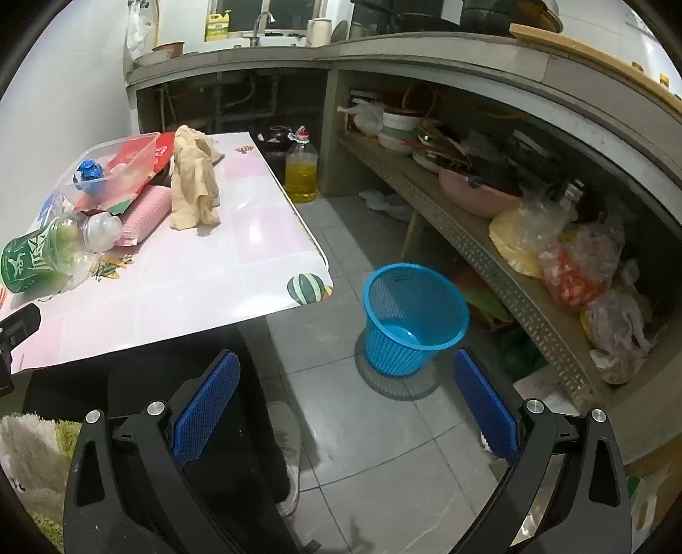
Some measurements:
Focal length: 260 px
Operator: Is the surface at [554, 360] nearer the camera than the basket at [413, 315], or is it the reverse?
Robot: The surface at [554, 360] is closer.
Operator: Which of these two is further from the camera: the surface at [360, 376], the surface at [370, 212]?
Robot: Probably the surface at [370, 212].
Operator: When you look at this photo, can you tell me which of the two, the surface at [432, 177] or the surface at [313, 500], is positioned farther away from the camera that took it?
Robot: The surface at [432, 177] is deeper.
